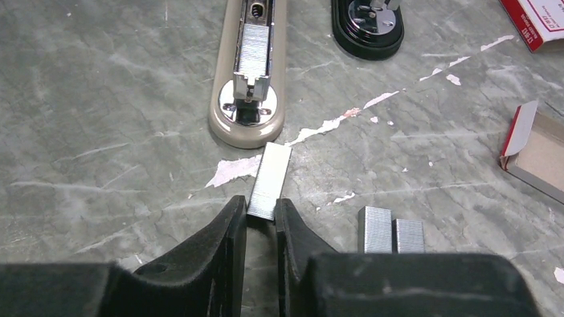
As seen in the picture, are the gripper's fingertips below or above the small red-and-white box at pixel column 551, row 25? below
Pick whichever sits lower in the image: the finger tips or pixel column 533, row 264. pixel column 533, row 264
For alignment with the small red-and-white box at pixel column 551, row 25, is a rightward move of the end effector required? yes
